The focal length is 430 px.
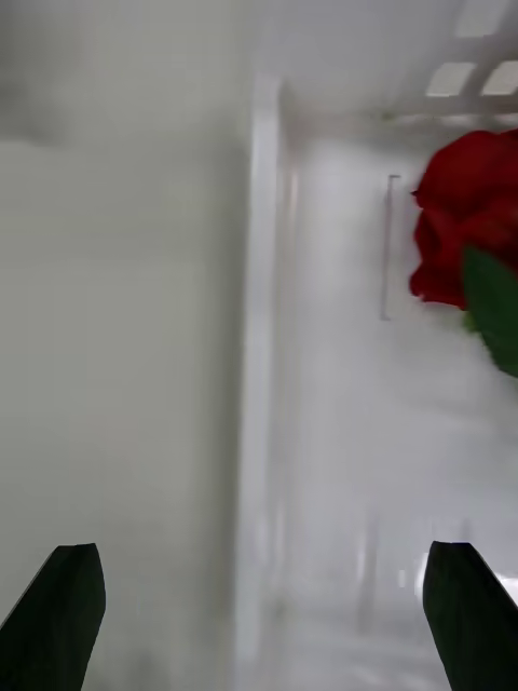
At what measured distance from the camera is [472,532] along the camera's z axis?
0.227 m

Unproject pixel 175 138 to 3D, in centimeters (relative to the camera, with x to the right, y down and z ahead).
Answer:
(-4.3, -11.5, 23.3)

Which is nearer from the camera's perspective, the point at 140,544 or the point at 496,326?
the point at 496,326

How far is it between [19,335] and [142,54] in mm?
174

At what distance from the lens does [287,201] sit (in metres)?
0.230

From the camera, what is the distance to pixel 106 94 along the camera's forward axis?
235 mm

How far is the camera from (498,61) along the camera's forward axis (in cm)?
17.2

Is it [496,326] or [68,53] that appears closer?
[496,326]

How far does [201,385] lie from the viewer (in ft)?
0.794

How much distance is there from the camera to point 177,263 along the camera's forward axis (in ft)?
0.781

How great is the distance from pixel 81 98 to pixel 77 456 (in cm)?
20.6

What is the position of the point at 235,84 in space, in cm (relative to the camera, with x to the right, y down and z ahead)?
(-1.0, -14.2, 22.7)

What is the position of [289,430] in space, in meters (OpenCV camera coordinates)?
(0.020, 0.047, 0.238)

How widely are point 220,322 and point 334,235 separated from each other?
7.8cm

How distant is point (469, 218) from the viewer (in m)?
0.193

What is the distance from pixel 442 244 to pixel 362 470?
0.126 metres

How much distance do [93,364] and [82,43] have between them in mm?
180

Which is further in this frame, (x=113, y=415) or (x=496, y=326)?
(x=113, y=415)

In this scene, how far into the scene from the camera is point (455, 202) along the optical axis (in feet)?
0.654

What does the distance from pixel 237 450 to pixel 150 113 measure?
19.5 cm

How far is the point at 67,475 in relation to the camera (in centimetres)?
25.5
